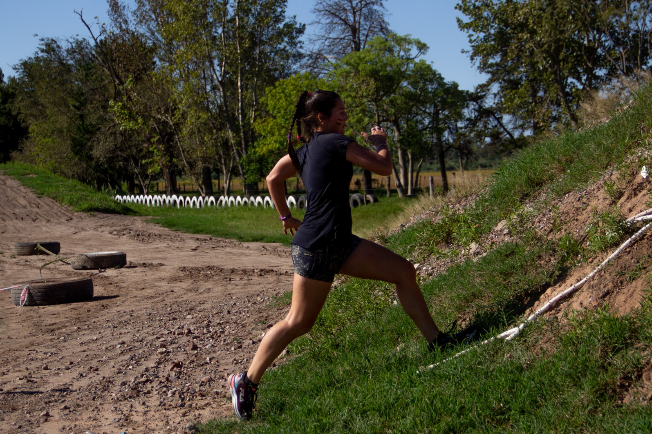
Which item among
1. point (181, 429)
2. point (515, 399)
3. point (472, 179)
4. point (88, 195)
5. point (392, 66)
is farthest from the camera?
point (392, 66)

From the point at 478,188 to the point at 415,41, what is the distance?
91.3 ft

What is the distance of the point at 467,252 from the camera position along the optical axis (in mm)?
6611

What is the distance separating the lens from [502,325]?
4.15 metres

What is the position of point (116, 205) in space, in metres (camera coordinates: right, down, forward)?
(-9.65, -0.55, 26.89)

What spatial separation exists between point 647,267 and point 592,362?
96 cm

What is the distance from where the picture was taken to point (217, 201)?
33.7 m

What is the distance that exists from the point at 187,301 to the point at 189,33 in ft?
77.7

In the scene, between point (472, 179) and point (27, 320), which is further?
point (472, 179)

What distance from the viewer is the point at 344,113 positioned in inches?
151

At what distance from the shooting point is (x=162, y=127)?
38.2 m

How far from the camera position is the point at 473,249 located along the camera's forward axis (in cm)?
657

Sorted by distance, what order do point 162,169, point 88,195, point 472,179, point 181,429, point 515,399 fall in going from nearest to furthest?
1. point 515,399
2. point 181,429
3. point 472,179
4. point 88,195
5. point 162,169

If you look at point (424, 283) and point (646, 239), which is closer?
point (646, 239)

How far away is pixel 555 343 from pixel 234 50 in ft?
95.0

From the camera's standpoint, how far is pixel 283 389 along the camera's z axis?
4.29 m

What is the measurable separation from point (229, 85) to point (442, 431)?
34790 mm

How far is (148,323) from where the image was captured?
24.1 feet

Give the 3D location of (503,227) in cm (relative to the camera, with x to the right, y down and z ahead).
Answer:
(193, 11, 651)

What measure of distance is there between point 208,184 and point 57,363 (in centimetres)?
4409

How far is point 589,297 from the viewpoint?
385 centimetres

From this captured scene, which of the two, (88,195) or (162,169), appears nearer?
(88,195)

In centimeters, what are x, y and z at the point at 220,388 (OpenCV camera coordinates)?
(-88, 143, 490)
